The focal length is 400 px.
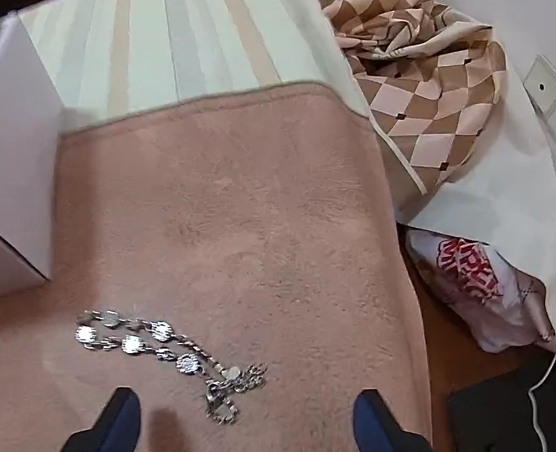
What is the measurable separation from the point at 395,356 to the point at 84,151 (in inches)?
6.93

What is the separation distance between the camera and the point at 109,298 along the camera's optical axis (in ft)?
0.476

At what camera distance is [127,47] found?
23.8cm

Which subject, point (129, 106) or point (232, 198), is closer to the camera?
point (232, 198)

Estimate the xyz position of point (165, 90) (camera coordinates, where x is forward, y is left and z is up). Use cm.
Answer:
(21.0, 6.2, 7.9)

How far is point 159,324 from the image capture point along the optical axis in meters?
0.140

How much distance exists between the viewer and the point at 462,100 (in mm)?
540

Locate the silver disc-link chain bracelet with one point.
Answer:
[167, 350]

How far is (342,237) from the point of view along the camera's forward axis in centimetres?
16.2

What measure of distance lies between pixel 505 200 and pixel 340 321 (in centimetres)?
47.7

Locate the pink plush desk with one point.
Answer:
[249,243]

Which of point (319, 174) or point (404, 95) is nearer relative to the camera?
point (319, 174)

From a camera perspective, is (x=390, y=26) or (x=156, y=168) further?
(x=390, y=26)

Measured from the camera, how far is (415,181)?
1.788 feet

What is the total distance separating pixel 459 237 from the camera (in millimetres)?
496

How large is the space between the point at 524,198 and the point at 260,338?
0.528 metres

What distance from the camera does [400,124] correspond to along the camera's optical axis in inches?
22.69

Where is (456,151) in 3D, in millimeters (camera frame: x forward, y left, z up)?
(532, -259, 117)

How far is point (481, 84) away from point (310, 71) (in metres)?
0.441
